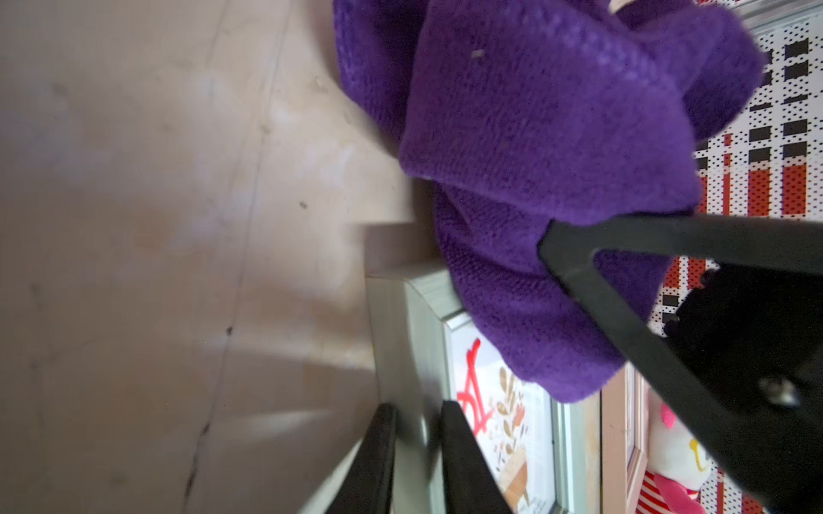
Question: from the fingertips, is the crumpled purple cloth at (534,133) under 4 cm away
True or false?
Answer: False

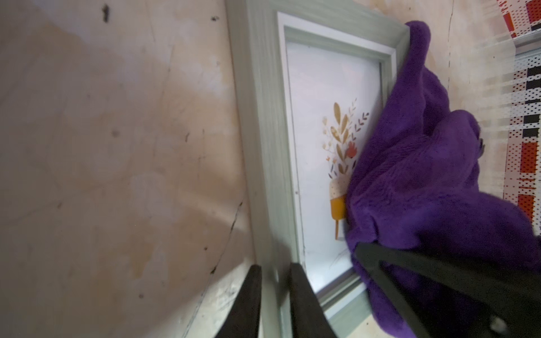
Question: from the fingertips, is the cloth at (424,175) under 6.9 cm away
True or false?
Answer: False

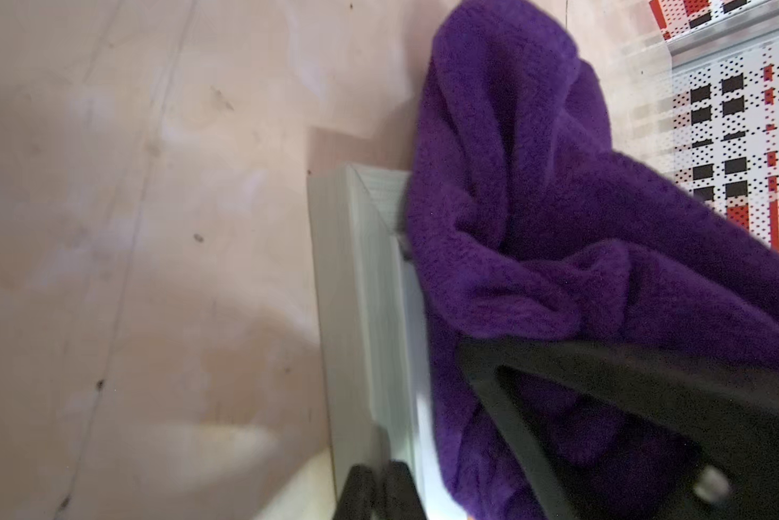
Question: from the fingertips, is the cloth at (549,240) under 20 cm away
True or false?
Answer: True

